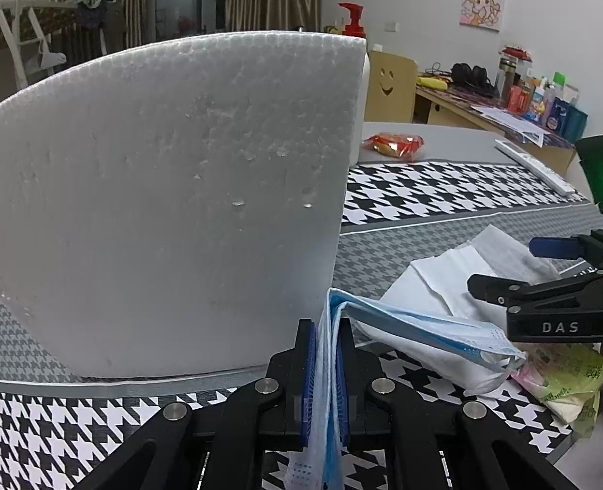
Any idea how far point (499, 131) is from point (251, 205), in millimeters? 826mm
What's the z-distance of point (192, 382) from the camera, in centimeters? 15.2cm
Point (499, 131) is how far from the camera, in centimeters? 63.3cm
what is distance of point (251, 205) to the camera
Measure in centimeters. 9.0cm
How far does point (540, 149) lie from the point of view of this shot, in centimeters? 65.4cm
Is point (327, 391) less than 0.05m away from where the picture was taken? nope
